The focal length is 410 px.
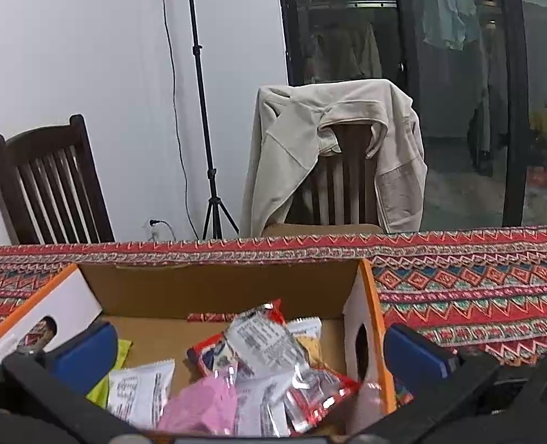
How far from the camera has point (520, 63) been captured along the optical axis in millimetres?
1661

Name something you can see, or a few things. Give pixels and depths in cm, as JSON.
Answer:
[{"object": "pink packet", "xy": [203, 398], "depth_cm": 25.9}, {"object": "silver packet", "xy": [261, 340], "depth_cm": 31.1}, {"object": "white packet", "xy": [141, 387], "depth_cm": 31.0}]

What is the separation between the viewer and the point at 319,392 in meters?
0.26

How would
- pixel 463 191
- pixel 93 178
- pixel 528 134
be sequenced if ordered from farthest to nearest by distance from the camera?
1. pixel 463 191
2. pixel 528 134
3. pixel 93 178

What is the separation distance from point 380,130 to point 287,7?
3.162 feet

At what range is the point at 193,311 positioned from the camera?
17.18 inches

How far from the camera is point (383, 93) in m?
1.16

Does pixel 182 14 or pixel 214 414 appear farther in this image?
pixel 182 14

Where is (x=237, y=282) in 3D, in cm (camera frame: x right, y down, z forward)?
(-3.7, 6.2, 41.7)

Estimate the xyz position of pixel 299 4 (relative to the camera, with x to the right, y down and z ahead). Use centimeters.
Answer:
(14.3, -109.1, 183.6)

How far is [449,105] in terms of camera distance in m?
2.12

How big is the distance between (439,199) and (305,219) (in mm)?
1305

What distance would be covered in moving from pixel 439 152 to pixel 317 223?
127.8 cm

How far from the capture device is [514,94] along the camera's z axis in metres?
1.73

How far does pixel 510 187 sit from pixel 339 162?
122.4 cm

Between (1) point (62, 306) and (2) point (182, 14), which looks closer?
(1) point (62, 306)

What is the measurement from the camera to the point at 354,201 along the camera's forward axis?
1283mm

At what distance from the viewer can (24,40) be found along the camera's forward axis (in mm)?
862
